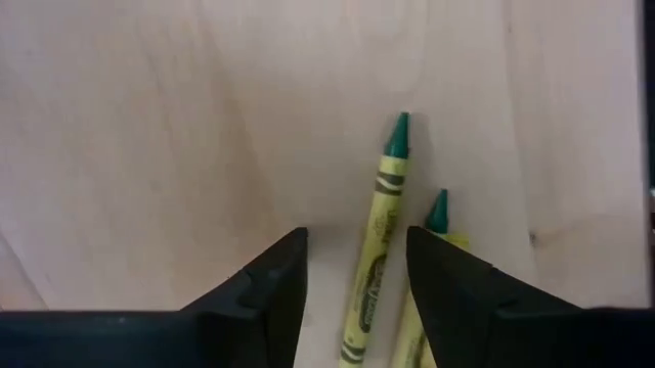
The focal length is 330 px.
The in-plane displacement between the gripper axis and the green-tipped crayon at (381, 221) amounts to 6 mm right and 8 mm up.
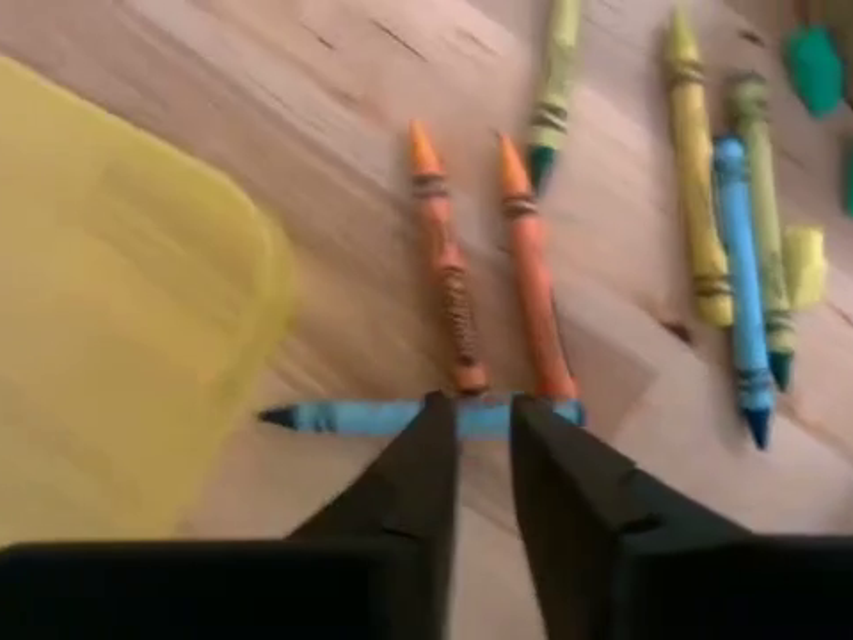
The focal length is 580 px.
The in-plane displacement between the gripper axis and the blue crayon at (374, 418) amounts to 29 mm left and 30 mm down.
